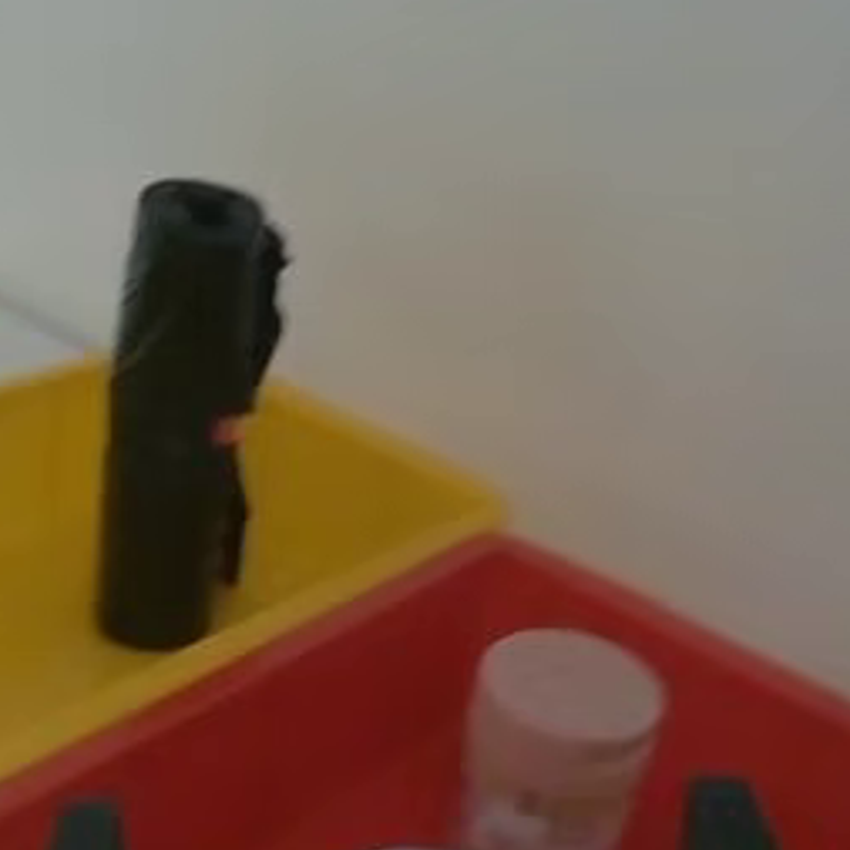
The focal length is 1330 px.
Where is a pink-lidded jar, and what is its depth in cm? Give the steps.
Location: (566, 707)
Endpoints: (468, 744), (633, 803)
Size in the image = sqrt((633 - 468)**2 + (803 - 744)**2) = 175 px
Physical size ~ 4.6 cm
Depth = focal length * physical size / size in the image = 1330 * 4.6 / 175 = 35.0 cm
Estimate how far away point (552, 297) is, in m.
0.515
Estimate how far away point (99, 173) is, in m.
0.656
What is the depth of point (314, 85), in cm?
55.8
